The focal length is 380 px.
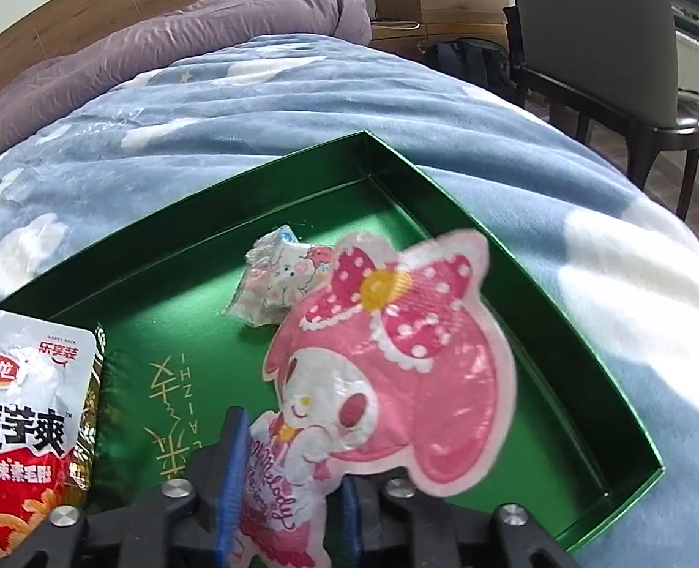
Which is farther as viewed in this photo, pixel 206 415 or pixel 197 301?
pixel 197 301

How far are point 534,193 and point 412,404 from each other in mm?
174

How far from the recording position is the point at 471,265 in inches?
3.83

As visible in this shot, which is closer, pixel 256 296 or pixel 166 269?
pixel 256 296

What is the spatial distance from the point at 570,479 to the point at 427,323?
0.267 ft

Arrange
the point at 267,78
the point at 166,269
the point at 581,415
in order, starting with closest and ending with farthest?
the point at 581,415, the point at 166,269, the point at 267,78

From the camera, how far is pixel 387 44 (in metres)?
1.22

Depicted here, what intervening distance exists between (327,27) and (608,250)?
102.9cm

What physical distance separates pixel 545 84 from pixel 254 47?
26.52 inches

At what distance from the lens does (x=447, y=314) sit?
94mm

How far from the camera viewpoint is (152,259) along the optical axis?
20.4 cm

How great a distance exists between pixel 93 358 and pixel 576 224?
0.806ft

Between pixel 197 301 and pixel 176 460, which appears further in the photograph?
pixel 197 301

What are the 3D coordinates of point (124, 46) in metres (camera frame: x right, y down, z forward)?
(-0.577, -0.683, 0.753)

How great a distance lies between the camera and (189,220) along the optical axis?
20.1 centimetres

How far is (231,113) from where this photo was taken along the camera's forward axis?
365 mm

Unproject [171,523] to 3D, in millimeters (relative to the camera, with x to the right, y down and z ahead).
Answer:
(-34, 48, 58)

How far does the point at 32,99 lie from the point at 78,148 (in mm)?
696

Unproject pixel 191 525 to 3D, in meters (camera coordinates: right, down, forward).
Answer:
(-0.031, 0.049, 0.060)

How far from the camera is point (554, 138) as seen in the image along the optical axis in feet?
0.88

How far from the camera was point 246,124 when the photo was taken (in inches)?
12.07

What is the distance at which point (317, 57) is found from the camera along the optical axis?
519mm

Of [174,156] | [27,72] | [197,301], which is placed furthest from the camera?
[27,72]
